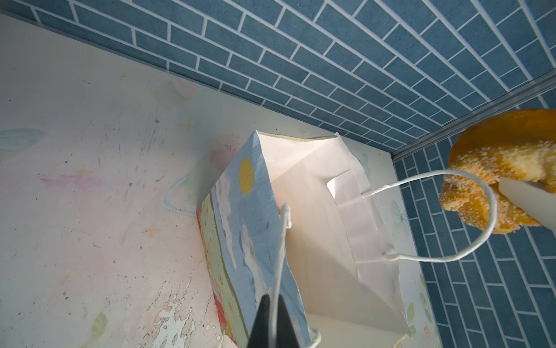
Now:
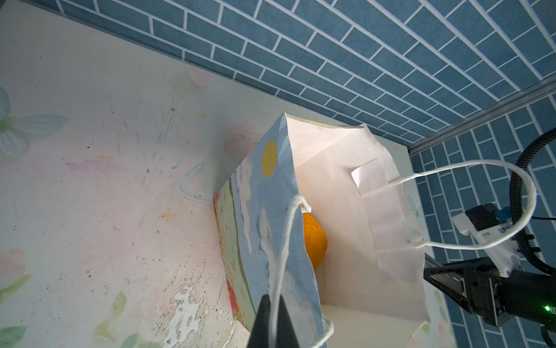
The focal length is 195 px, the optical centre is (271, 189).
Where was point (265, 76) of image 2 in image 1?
[251, 86]
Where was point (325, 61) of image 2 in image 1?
[309, 73]
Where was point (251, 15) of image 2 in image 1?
[235, 28]
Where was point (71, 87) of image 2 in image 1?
[48, 99]
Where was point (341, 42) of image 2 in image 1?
[324, 55]
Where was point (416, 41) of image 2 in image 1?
[394, 55]
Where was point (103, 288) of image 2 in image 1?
[82, 310]
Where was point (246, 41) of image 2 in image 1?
[231, 53]
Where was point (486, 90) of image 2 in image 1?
[460, 100]
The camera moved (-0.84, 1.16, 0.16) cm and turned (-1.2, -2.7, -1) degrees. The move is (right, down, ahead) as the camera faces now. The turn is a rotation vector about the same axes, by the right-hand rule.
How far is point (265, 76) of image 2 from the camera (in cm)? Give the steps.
Match in image 1: (251, 86)
Lens distortion: small, but non-square pixels can throw off triangulation
Depth: about 50.7 cm
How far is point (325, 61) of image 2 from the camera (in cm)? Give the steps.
Match in image 1: (309, 73)
Lens distortion: small, but non-square pixels can throw off triangulation
Depth: about 47.0 cm
